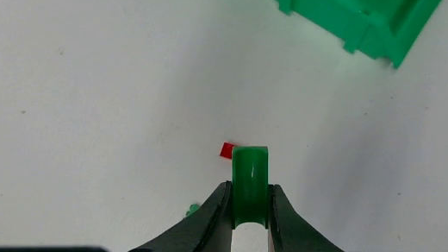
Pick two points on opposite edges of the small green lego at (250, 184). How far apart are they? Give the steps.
Actual size ≈ 3.3 cm
Edges: (250, 147), (250, 222)
Size in the image = 222 − 147 = 75 px
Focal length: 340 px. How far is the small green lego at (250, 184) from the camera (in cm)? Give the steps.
Distance from the camera = focal length × actual size ÷ size in the image = 340 × 3.3 ÷ 75 = 15.0 cm
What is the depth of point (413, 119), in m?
0.374
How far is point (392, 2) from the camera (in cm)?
39.8
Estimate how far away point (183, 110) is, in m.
0.383
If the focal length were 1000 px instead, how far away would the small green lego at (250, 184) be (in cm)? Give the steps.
Distance from the camera = focal length × actual size ÷ size in the image = 1000 × 3.3 ÷ 75 = 44.0 cm
